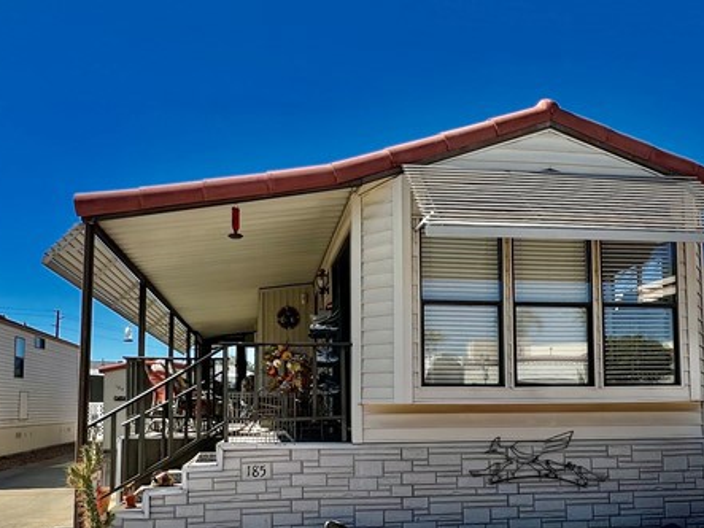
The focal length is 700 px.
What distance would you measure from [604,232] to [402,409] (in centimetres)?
255

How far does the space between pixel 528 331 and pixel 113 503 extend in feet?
14.7

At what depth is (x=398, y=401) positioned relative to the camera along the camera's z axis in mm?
6514

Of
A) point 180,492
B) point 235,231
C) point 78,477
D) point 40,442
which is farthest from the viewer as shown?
point 40,442

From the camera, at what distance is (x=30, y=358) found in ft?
64.7

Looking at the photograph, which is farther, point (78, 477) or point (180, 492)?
point (180, 492)

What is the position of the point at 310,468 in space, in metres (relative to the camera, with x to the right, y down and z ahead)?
(-0.39, 1.96, 6.47)

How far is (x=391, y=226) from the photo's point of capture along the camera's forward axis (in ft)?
22.7

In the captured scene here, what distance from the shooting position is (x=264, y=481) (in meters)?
6.37

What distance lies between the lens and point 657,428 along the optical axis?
7010mm

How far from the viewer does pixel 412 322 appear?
263 inches

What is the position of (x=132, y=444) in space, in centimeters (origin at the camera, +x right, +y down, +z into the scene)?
(-242, 202, 759)

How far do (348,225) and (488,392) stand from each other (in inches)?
91.0

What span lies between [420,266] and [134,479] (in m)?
3.57

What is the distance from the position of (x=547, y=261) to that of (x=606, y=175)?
3.42 feet

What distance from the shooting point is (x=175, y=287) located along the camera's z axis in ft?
35.2

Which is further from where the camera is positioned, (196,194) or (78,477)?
(196,194)

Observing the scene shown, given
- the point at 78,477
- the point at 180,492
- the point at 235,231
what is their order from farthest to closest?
the point at 235,231, the point at 180,492, the point at 78,477

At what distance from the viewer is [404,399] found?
6512mm

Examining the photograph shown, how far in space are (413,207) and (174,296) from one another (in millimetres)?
5962

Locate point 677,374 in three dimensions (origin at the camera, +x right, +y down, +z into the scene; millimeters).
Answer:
(3297, 1144, 6995)

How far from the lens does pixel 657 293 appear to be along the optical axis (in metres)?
7.17

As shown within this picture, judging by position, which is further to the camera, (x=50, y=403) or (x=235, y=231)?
(x=50, y=403)
